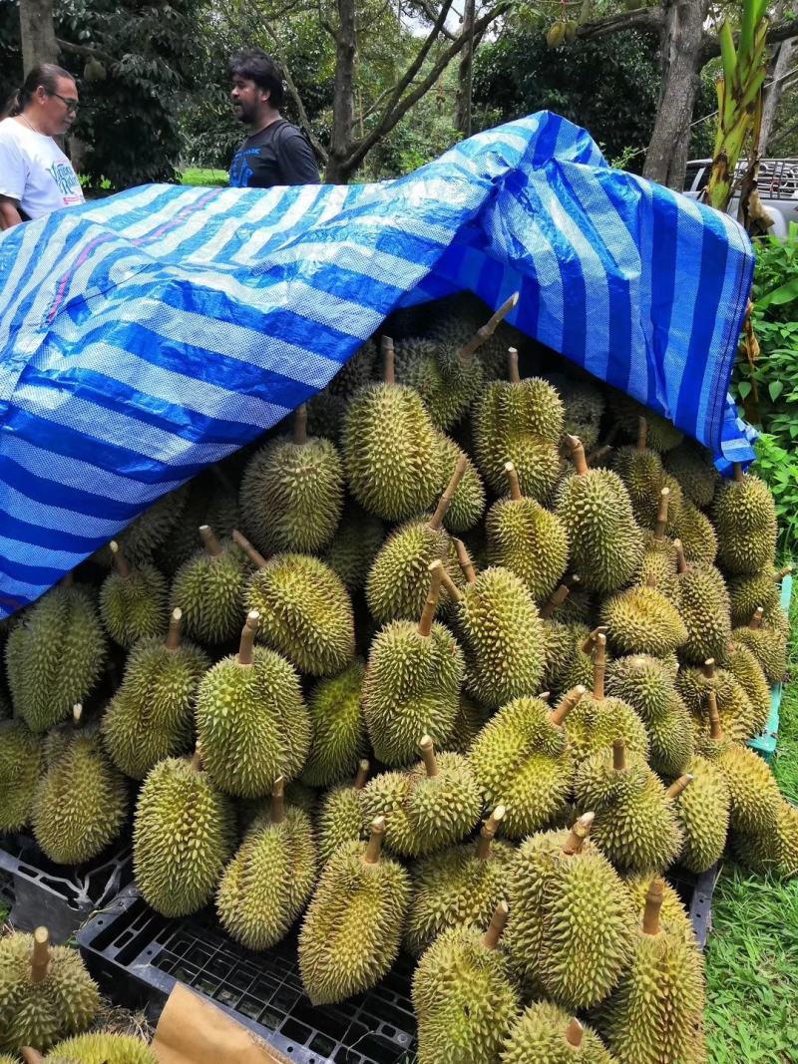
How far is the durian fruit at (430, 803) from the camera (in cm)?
170.5
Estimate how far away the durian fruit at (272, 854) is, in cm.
174.2
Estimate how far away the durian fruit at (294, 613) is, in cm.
191.6
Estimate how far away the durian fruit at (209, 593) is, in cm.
198.1
